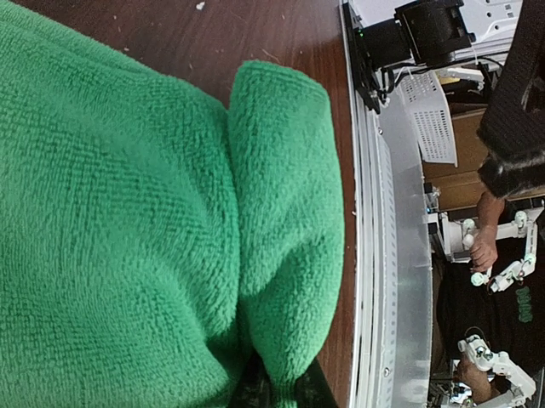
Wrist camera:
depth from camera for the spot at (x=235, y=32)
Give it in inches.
5.2 inches
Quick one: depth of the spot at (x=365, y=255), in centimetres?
24.0 centimetres
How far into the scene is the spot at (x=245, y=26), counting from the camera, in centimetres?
14.1 centimetres
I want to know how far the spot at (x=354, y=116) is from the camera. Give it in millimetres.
277 millimetres
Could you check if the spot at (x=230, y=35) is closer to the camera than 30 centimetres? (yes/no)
Yes
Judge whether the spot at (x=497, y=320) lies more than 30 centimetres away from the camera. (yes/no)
Yes
